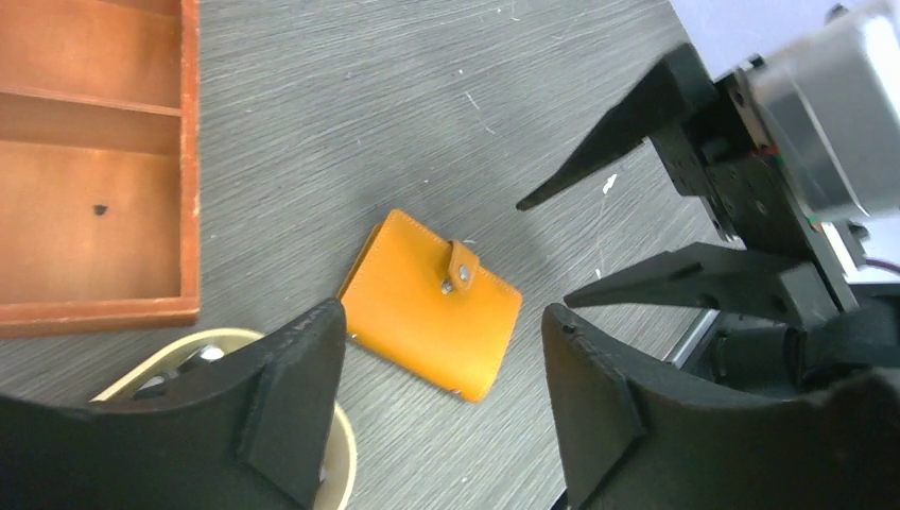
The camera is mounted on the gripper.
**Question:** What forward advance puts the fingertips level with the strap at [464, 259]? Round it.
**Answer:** 9 cm from the fingertips.

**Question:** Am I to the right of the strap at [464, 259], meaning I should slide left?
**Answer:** no

